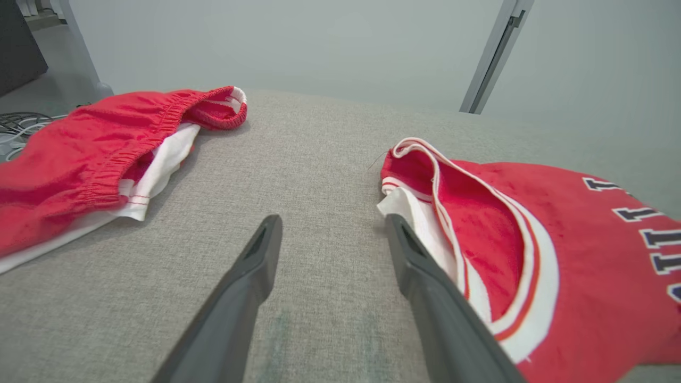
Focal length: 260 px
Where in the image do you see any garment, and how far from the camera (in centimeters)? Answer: <532, 250>, 14 centimeters
